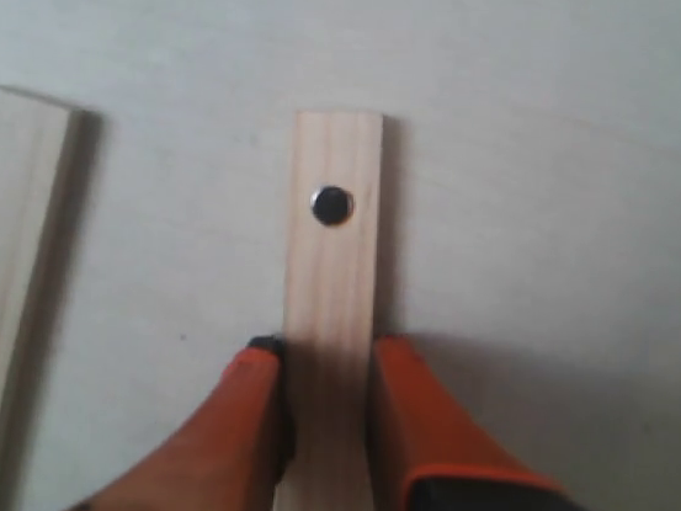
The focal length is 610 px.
Pixel (20,365) lies at roughly 0.116 m from the camera.
The holed stick seen at (336,259) has a depth from the camera of 0.106 m.
In this image, the depth of pixel (432,495) is roughly 0.062 m.
Pixel (551,302) lies at roughly 0.110 m from the camera.
Seen from the camera, pixel (611,131) lies at a depth of 0.103 m.
